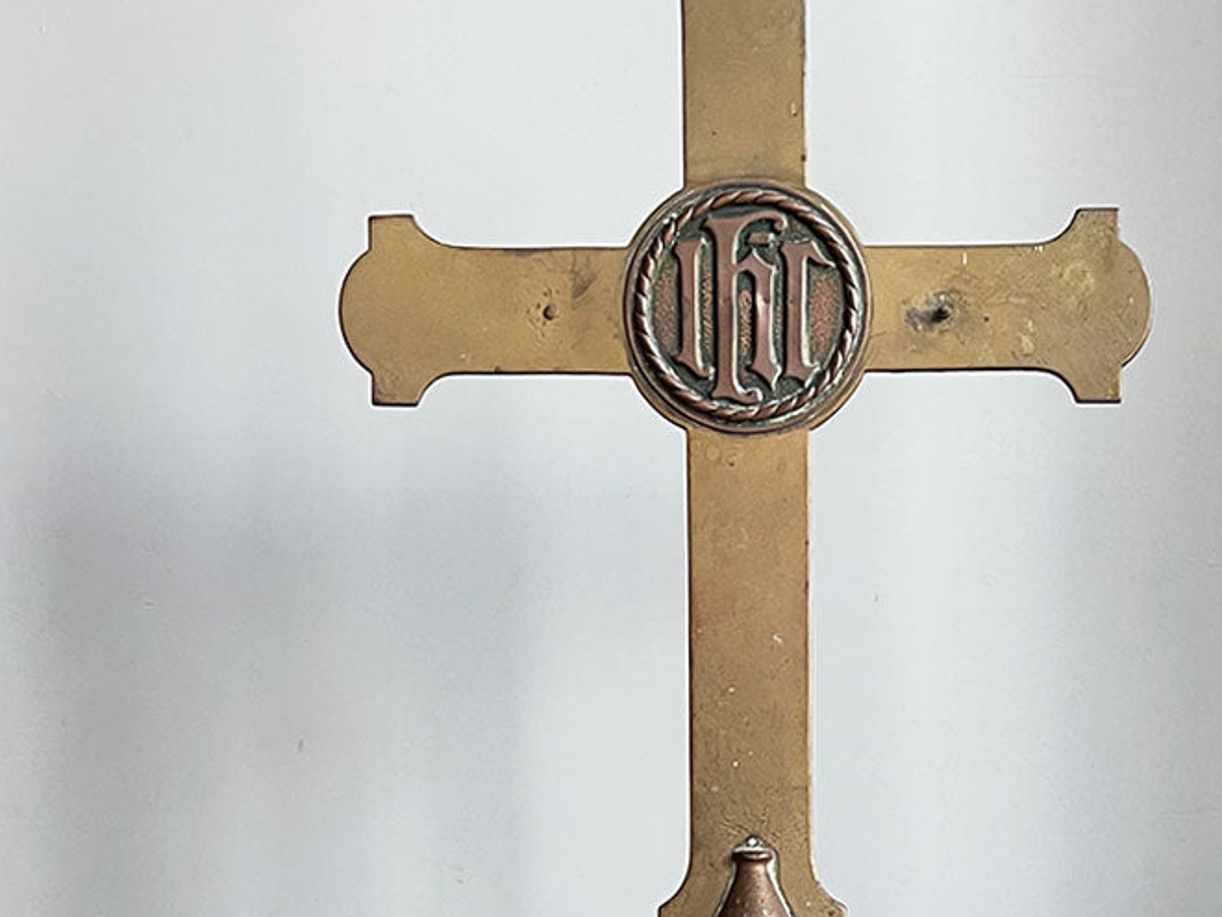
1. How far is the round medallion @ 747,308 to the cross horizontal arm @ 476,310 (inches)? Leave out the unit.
3
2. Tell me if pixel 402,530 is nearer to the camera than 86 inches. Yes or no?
Yes
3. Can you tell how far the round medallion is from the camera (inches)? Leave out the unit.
36
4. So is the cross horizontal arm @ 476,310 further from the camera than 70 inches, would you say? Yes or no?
No
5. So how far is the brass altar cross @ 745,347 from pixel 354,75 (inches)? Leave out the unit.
9
